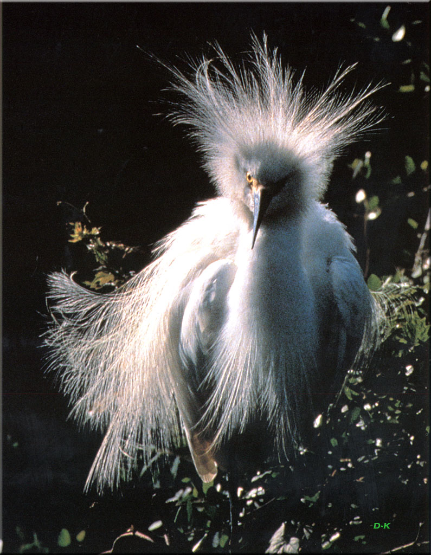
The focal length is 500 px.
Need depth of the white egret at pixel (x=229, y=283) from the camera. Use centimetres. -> 52.7cm or so.
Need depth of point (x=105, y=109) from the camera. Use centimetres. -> 56.0cm or so.
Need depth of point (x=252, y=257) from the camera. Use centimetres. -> 51.4cm or so.
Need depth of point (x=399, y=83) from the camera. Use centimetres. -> 56.4cm or so.
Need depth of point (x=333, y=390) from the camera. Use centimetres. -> 57.2cm or so.
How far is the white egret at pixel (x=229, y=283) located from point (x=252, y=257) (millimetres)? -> My estimate is 38mm.
